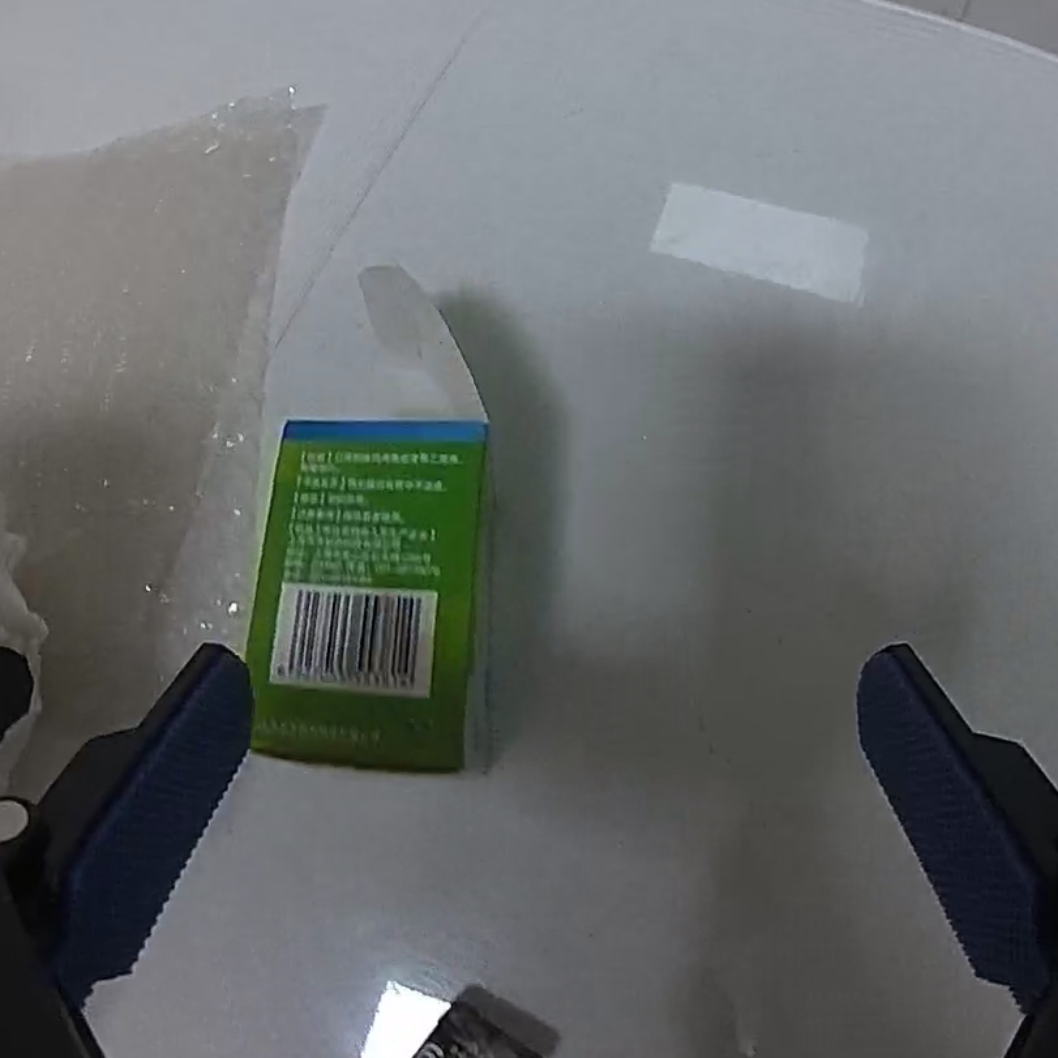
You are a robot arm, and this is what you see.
(1) Say the depth of the pale paper slip at column 759, row 244.
Solution: 24 cm
(2) Determine the length of the pale paper slip at column 759, row 244.
Solution: 7 cm
(3) Range to the green carton at column 368, row 583?
Solution: 16 cm
